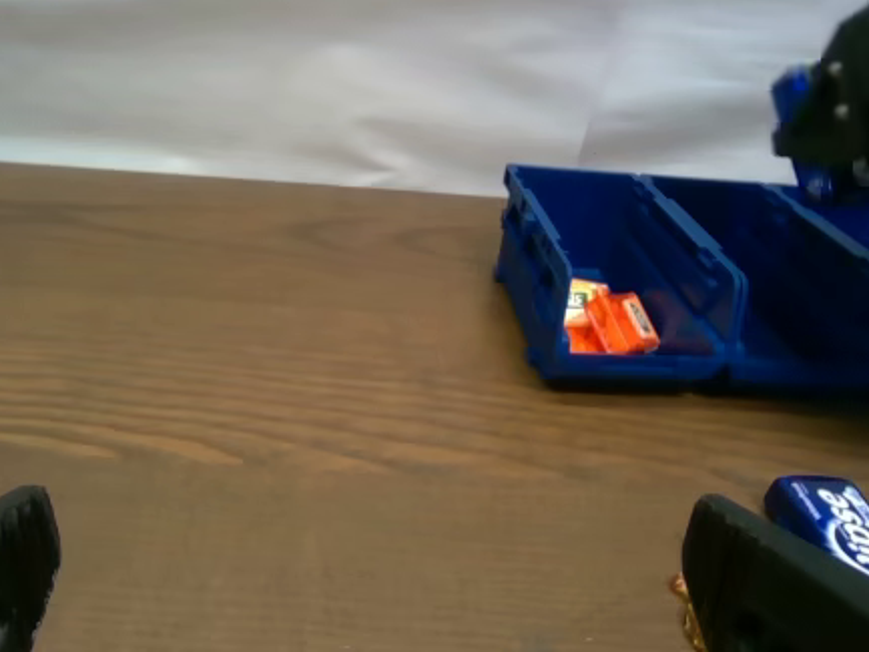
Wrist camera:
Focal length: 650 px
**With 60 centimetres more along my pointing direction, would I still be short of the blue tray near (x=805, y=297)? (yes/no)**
no

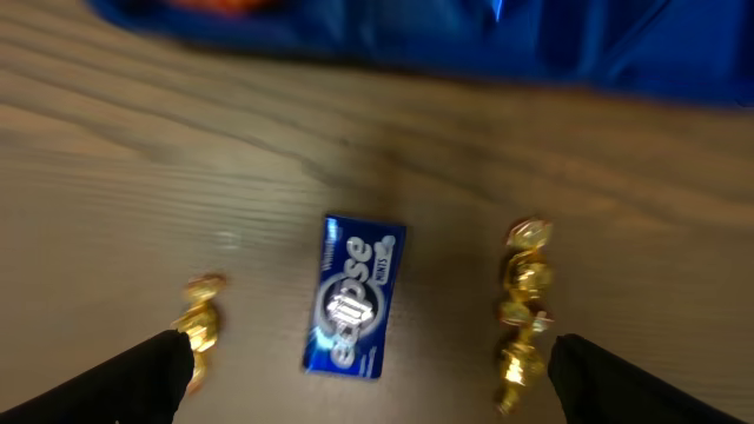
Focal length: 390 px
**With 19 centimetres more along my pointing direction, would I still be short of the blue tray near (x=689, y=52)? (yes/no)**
no

